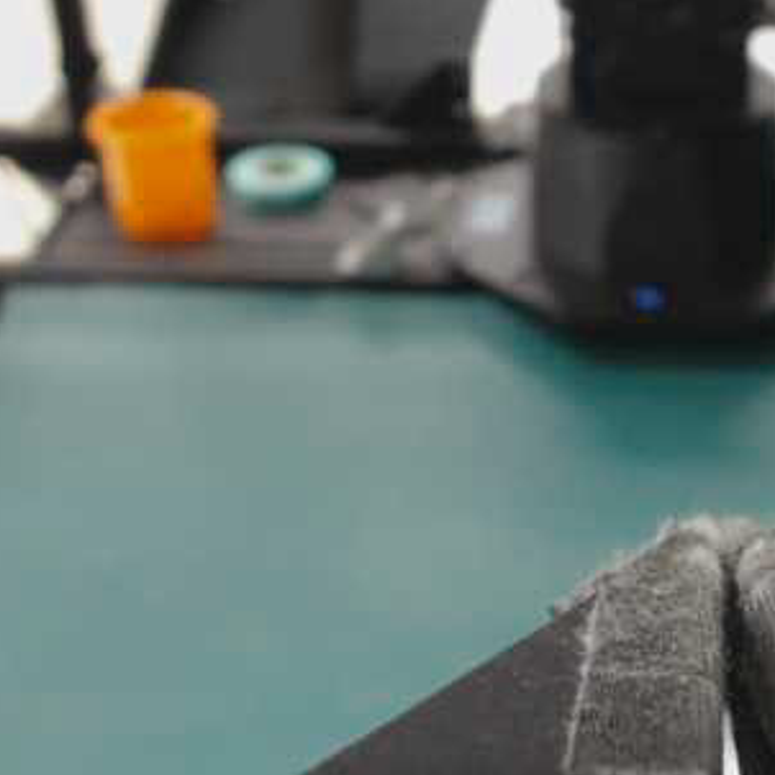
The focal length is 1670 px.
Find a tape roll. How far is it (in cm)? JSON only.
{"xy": [281, 175], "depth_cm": 91.1}
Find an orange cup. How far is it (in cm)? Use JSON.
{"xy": [160, 162], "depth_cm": 83.5}
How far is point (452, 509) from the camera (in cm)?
67.3
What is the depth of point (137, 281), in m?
0.83
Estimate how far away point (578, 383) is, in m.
0.76
